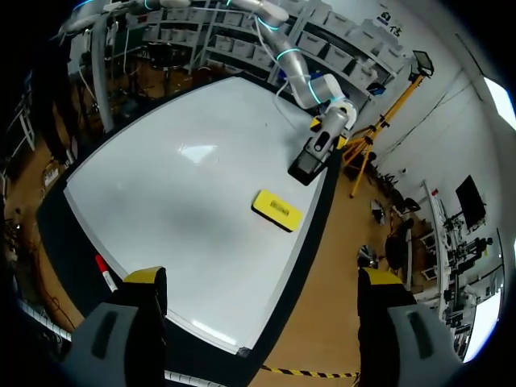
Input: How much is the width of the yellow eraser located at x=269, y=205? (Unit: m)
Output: 0.054 meters
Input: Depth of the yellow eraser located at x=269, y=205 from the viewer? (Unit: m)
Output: 0.365 meters
